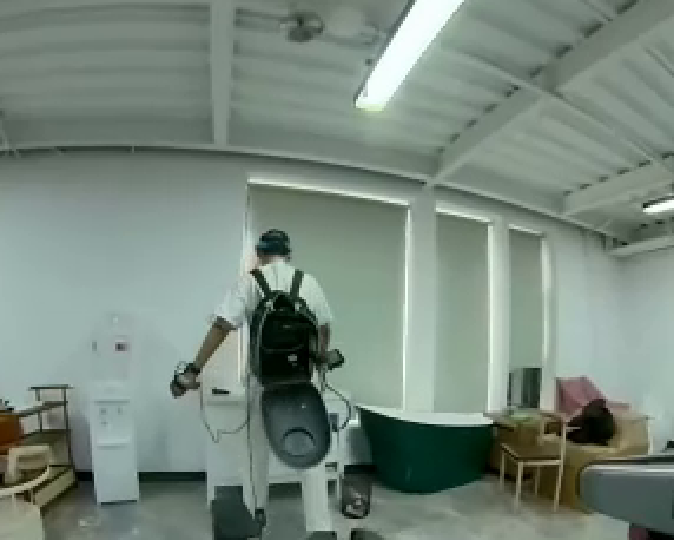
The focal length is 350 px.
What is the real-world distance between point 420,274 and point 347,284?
0.816m

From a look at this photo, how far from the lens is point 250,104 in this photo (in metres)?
2.959

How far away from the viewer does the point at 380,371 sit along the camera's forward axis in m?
3.527

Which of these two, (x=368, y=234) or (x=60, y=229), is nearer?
(x=60, y=229)

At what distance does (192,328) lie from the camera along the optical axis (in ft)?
9.643

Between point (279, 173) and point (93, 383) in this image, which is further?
point (279, 173)

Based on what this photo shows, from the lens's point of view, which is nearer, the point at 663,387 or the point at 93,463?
the point at 93,463

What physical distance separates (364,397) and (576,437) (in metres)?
2.018

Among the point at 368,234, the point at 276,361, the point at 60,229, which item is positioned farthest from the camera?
the point at 368,234

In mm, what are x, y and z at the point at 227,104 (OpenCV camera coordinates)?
(-819, -1283, 2685)

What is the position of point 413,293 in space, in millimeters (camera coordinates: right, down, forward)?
(809, 234, 3757)

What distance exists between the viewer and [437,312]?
3.829 metres

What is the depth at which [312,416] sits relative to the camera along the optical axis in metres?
1.644

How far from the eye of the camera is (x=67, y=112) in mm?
2683

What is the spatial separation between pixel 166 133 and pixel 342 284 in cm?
213.6

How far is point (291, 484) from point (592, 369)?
4463 mm

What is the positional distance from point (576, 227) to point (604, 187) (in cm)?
117.1

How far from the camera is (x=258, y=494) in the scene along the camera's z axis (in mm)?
1757

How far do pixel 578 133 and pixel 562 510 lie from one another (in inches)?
129.66

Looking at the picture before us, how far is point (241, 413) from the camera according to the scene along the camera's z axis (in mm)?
2315

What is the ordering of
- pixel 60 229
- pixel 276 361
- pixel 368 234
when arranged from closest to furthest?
1. pixel 276 361
2. pixel 60 229
3. pixel 368 234

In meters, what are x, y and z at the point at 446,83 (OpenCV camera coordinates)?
(0.811, -1.443, 2.643)

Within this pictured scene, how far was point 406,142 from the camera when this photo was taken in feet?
11.498
